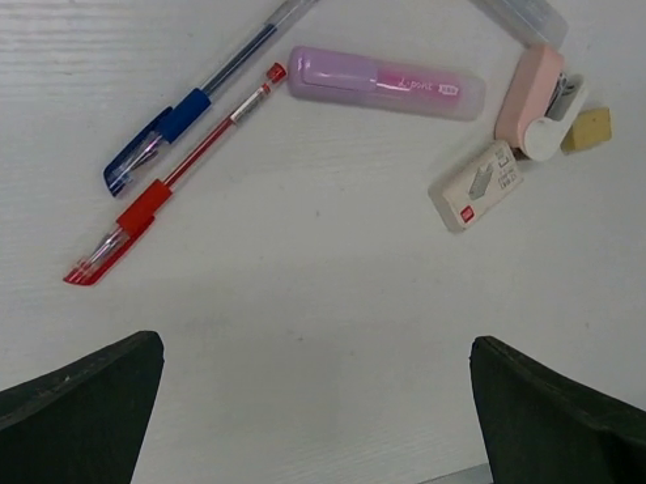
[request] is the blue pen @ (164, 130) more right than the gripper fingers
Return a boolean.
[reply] False
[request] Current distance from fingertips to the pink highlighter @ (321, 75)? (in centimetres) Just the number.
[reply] 16.5
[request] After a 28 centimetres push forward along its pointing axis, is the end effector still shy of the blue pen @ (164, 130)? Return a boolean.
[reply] False
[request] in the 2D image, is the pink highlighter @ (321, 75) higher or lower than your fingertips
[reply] Higher
